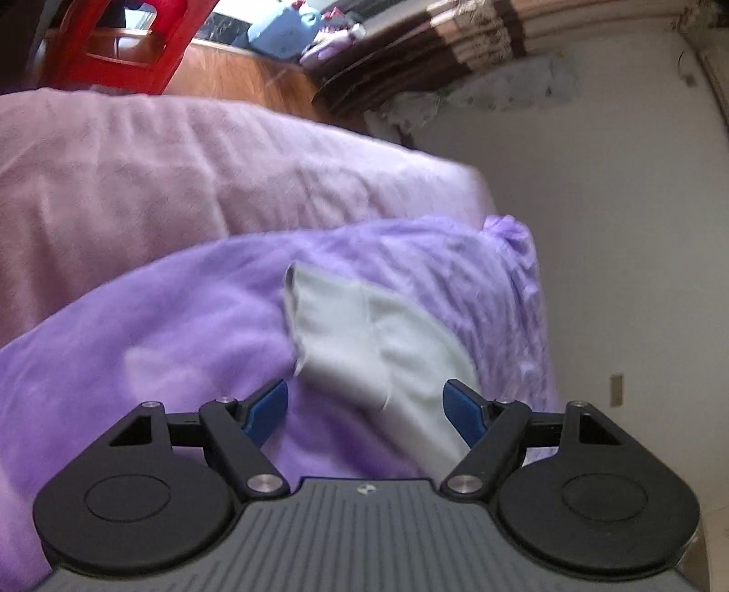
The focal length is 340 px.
the surface at [140, 330]/the surface at [248, 287] farther from lens: the surface at [248, 287]
depth reading for the surface at [646, 380]: 65.4 in
the surface at [279, 307]-to-surface at [189, 118] depth gap: 1.3 in
